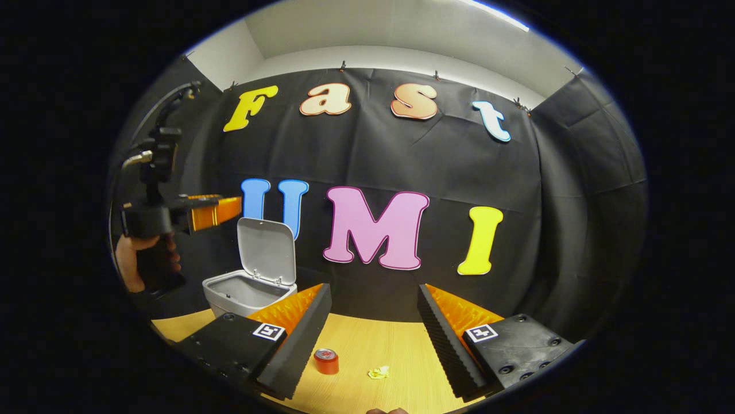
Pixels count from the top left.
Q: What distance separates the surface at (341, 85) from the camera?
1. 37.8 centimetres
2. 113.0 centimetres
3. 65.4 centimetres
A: 3. 65.4 centimetres
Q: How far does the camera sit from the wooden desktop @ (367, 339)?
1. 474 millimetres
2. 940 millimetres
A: 1. 474 millimetres
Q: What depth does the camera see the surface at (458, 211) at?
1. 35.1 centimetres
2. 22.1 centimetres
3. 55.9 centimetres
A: 3. 55.9 centimetres
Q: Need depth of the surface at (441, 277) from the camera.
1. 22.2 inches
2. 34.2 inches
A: 1. 22.2 inches
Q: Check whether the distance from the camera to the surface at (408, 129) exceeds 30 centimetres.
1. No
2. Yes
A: 2. Yes
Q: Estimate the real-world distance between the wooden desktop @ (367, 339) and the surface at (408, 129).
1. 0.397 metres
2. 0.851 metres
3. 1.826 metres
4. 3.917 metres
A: 2. 0.851 metres
